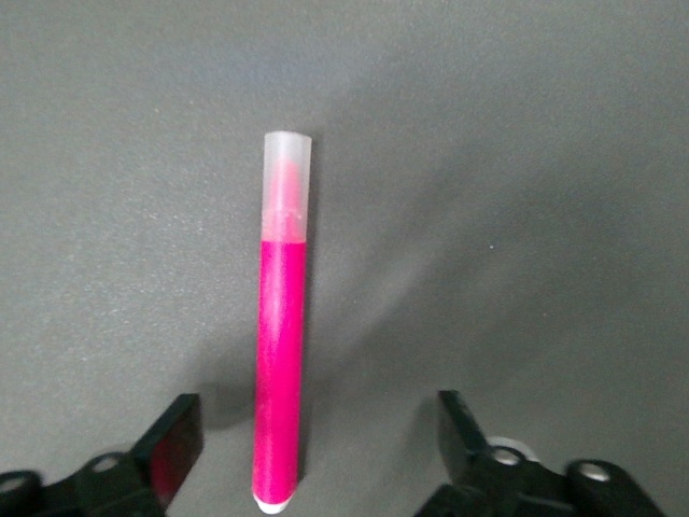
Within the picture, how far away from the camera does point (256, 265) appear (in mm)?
153

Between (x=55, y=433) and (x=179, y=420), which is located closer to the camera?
(x=179, y=420)

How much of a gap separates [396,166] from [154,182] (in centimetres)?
8.7

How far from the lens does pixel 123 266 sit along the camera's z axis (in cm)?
15.1

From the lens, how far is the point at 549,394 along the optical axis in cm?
16.3

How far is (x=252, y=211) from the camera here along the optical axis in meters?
0.15

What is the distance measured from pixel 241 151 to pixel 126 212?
0.154ft

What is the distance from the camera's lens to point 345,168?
0.493 ft

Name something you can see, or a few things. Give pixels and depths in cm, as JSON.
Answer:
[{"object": "pink marker", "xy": [280, 322], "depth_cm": 14.4}]

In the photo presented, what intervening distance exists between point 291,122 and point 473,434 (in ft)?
0.39

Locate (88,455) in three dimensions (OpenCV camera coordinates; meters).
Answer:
(-0.099, 0.073, 0.158)

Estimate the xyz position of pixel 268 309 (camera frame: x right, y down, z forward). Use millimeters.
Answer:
(-28, 16, 145)

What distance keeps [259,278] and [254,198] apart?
2.9cm

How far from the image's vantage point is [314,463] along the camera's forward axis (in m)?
0.16

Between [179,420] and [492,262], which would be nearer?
[179,420]

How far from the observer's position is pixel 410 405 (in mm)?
161

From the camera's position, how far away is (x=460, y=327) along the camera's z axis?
0.16 m
